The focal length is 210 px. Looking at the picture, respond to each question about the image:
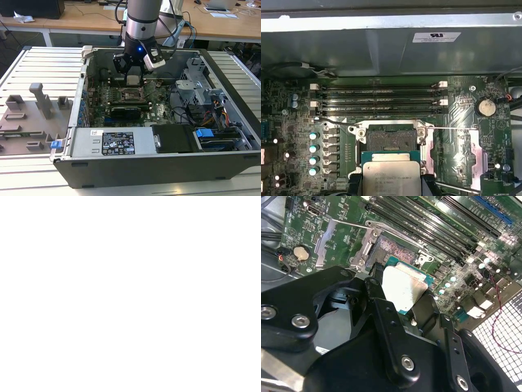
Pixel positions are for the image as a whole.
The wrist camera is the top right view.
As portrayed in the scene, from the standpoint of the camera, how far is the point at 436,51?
0.565ft

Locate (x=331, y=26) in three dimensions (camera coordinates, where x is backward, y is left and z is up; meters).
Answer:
(-0.100, 0.030, 0.036)

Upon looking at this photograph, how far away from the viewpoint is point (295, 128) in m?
0.239

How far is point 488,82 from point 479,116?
0.044 m

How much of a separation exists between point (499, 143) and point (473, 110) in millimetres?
49

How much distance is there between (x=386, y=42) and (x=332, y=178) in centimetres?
16.9

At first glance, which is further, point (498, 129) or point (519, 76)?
point (519, 76)

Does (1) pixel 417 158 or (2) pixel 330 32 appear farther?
(1) pixel 417 158

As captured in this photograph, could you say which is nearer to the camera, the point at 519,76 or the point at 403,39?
the point at 403,39

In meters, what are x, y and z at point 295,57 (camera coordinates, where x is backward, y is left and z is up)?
(-0.177, 0.085, 0.037)

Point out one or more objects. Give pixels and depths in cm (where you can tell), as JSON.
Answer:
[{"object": "thin locking lever", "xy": [452, 128], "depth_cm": 24.7}, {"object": "cpu cover", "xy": [475, 160]}, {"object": "case wall", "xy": [369, 49], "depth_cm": 16.1}, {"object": "green motherboard", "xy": [462, 106], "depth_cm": 25.0}]

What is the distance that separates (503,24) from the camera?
0.342ft

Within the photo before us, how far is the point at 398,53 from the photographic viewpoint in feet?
0.568

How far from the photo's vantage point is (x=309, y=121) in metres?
0.240

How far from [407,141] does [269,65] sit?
165 millimetres

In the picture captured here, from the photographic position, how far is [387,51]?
0.166 metres

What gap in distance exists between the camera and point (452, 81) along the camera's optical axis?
25.3 centimetres

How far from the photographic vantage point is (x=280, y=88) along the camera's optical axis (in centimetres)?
24.3
